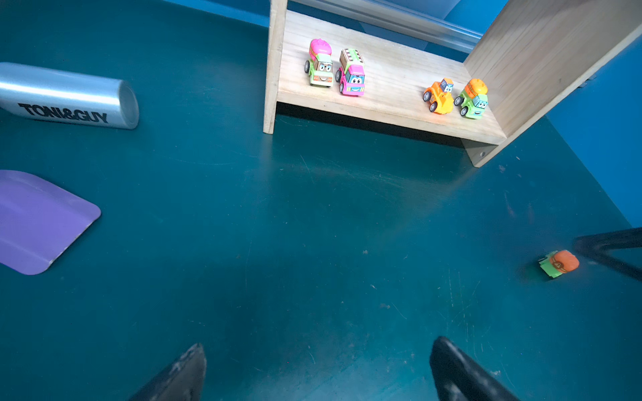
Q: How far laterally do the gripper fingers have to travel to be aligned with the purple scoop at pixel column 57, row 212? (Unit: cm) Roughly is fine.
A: Left by 23 centimeters
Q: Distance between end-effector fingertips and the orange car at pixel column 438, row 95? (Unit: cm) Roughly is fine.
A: 37 centimeters
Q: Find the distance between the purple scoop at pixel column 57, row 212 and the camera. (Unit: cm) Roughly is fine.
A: 20 centimeters
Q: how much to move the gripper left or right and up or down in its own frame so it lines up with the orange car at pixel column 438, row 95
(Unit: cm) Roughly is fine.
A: Right by 18 centimeters, up by 9 centimeters
